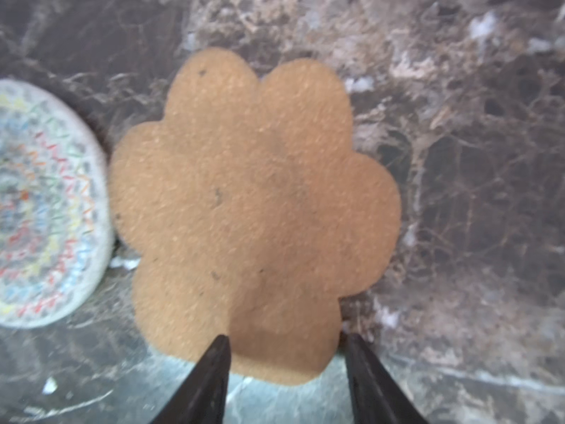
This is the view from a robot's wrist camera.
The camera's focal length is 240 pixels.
Question: Need depth of the point at 221,88 from the camera.
Answer: 3.5 in

Question: Need depth of the point at 258,52 from the camera.
Answer: 3.7 in

Question: Need depth of the point at 379,331 from the camera.
Answer: 3.9 in

Question: Need depth of the point at 499,302 from the camera.
Answer: 3.6 in

Question: Need depth of the point at 93,390 from the camera.
Answer: 4.8 in

